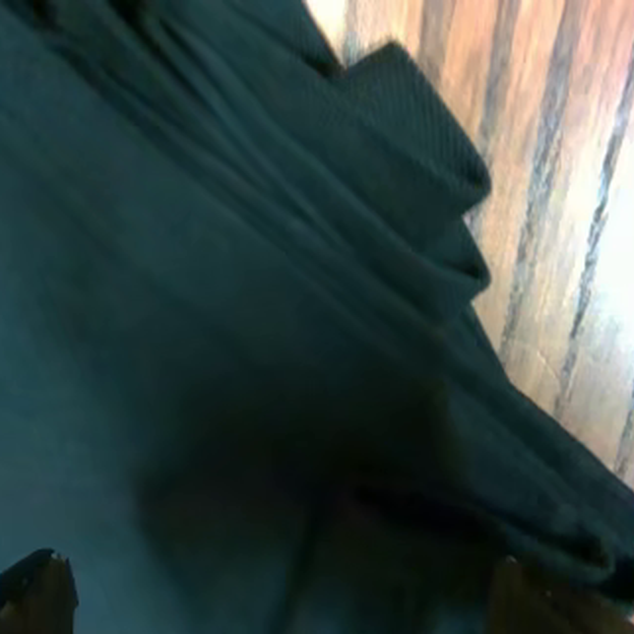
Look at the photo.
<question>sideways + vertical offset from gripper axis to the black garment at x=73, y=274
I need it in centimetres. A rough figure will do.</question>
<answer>3 centimeters left; 4 centimeters up.</answer>
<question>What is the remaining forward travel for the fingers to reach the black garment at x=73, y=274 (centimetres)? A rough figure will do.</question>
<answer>3 centimeters.</answer>
